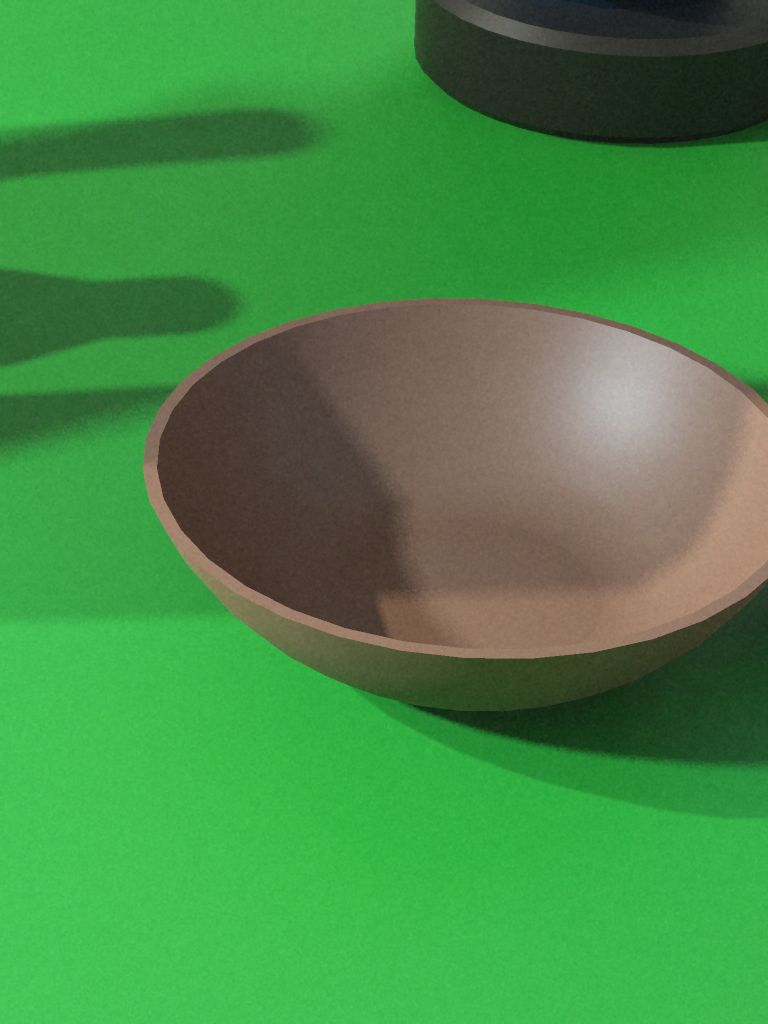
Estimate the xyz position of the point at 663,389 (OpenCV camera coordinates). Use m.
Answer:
(0.065, -0.029, 0.534)

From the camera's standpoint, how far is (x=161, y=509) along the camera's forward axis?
0.47m

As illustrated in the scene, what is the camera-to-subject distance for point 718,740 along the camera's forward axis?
47.7cm

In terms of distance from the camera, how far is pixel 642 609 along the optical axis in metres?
0.51

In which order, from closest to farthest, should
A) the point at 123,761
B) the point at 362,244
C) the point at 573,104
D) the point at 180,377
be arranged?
the point at 123,761 < the point at 180,377 < the point at 362,244 < the point at 573,104

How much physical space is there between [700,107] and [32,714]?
1.113ft

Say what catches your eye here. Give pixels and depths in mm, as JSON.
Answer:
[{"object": "bowl", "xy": [467, 497], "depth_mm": 543}]

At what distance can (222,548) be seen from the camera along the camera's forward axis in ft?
1.63

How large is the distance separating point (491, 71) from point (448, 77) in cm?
2.2

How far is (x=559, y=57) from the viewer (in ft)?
2.32

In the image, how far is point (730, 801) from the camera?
1.514ft

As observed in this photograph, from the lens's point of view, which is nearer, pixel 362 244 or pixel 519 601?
pixel 519 601

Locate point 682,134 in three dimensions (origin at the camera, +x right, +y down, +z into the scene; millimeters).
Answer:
(94, -119, 720)

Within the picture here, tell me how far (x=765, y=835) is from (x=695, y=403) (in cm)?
11.6

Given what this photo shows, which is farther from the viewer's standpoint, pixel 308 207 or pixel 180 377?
pixel 308 207

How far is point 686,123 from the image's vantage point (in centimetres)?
71.8

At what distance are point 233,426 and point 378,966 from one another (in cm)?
14.9

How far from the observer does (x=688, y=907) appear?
435mm
